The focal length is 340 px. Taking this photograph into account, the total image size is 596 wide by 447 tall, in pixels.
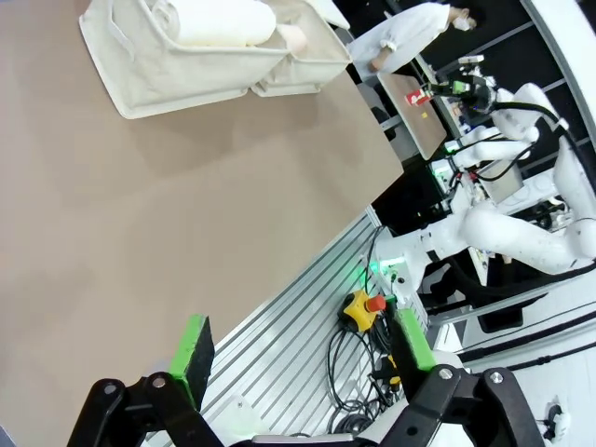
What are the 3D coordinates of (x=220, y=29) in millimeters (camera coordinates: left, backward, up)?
(110, -412, 283)

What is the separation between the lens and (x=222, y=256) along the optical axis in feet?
1.462

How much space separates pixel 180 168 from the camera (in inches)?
17.43

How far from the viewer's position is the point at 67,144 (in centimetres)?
32.6

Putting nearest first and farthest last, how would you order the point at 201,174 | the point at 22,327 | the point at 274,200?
1. the point at 22,327
2. the point at 201,174
3. the point at 274,200

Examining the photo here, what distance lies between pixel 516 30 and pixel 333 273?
4.392 m

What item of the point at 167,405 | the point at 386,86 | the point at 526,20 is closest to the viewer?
the point at 167,405

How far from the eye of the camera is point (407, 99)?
78.18 inches

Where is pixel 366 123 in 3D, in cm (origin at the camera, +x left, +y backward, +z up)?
(-21.6, -101.2, 33.2)

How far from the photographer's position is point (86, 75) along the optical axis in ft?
1.206

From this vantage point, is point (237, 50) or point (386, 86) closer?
point (237, 50)

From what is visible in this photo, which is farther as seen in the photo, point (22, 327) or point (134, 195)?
point (134, 195)

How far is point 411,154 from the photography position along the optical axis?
2.016m

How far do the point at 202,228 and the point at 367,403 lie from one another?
62.7 cm

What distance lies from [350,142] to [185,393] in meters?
0.831

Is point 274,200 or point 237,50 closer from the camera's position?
point 237,50

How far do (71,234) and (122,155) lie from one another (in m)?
0.127

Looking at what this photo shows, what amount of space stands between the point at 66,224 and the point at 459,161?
2059 mm

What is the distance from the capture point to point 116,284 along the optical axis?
0.326 metres

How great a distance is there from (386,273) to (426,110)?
5.827 ft

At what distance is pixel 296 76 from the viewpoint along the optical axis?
2.125 ft

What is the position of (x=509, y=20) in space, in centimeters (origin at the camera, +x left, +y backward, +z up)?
(-270.8, -309.7, 265.8)

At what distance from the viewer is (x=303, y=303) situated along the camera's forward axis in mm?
736
